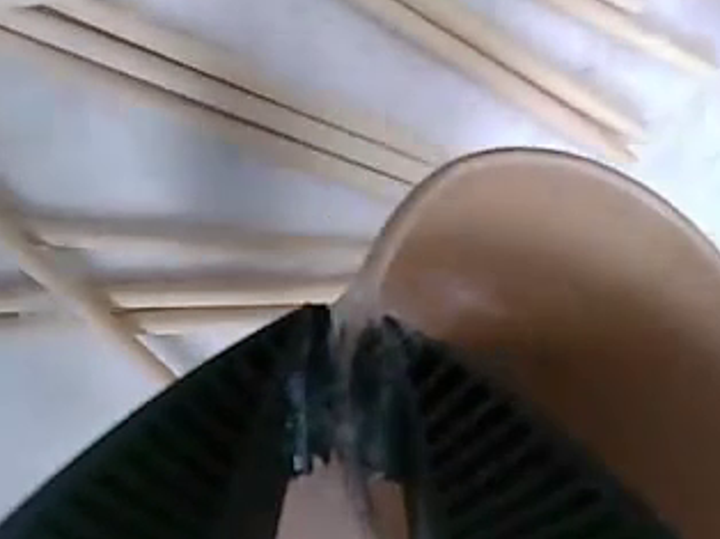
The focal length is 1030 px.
<question>what's the real distance the spot at (x=491, y=12) to the spot at (x=95, y=503)
(in centimeters) Roughly is fine.</question>
<answer>That's roughly 15cm.</answer>
<question>Is it the case that the spot at (x=95, y=503) is closer to the camera than the spot at (x=693, y=5)? Return a boolean.</question>
<answer>True</answer>
<question>Find the distance between the spot at (x=491, y=12) and the camera. (in centimeters) Roughly is fine.</question>
<answer>It's roughly 22cm from the lens.</answer>
<question>Estimate depth: the spot at (x=693, y=115). (in centimeters) Roughly is fine.</question>
<answer>About 23cm.</answer>
